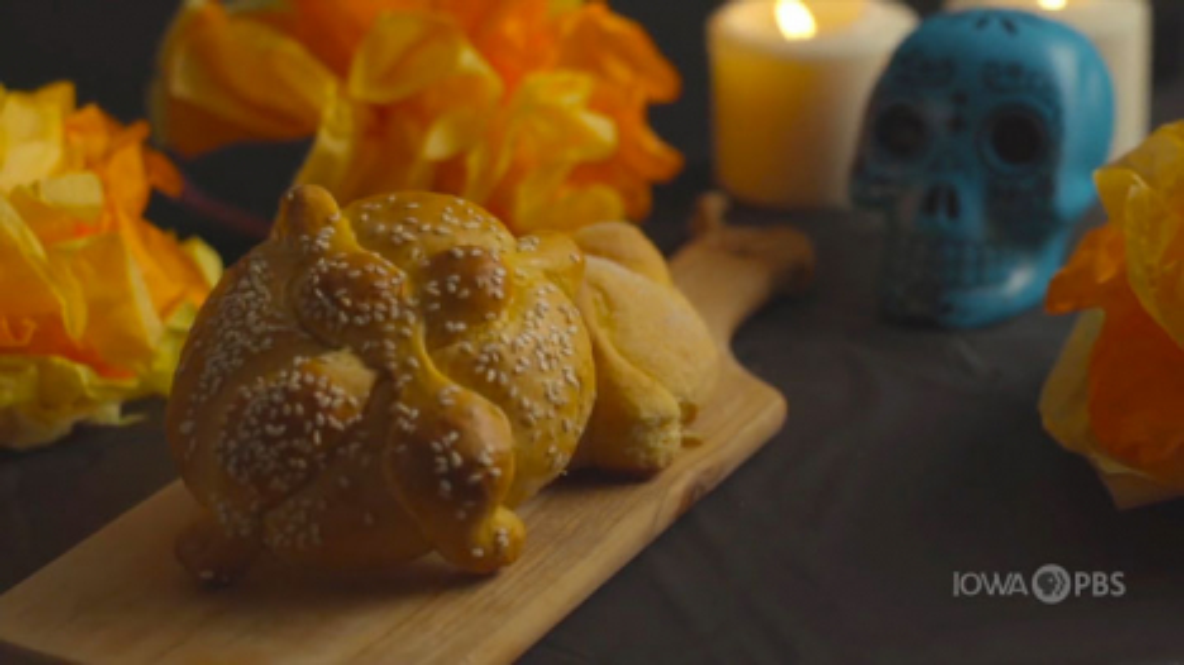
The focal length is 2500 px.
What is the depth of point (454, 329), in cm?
70.6
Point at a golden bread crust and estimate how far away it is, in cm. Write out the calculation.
Location: (380, 385)
Edge pixels: (193, 486), (583, 269)
Size in the image = sqrt((583 - 193)^2 + (486 - 269)^2) = 446 px
Real size ≈ 12.6 cm
Distance from the camera = focal length * real size / size in the image = 2500 * 12.6 / 446 = 70.6 cm
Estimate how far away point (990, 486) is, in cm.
78.6
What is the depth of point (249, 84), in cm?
92.7
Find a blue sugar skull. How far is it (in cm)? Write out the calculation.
Location: (982, 163)
Edge pixels: (937, 324), (1023, 13)
Size in the image = sqrt((1023 - 937)^2 + (324 - 13)^2) = 323 px
Real size ≈ 11.5 cm
Distance from the camera = focal length * real size / size in the image = 2500 * 11.5 / 323 = 89.0 cm
